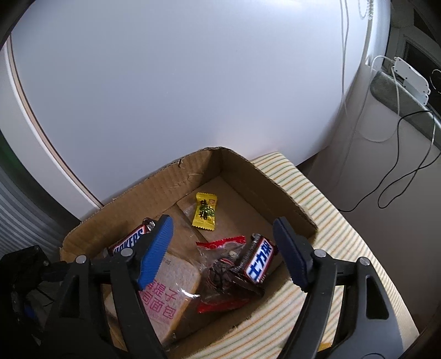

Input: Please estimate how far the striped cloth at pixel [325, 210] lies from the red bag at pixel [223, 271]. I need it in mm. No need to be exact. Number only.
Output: 177
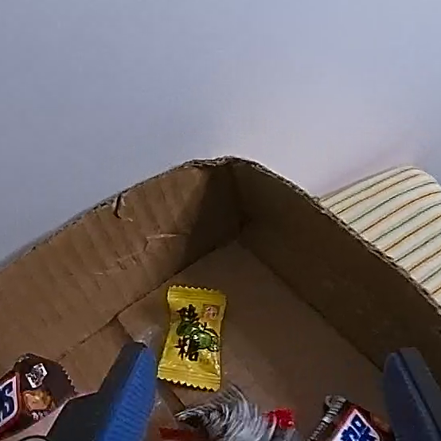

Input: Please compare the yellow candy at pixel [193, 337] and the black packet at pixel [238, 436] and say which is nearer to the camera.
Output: black packet
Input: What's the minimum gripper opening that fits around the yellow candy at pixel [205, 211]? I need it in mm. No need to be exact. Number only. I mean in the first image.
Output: 25
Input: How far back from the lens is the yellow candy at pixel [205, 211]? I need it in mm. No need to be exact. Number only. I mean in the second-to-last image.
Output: 208
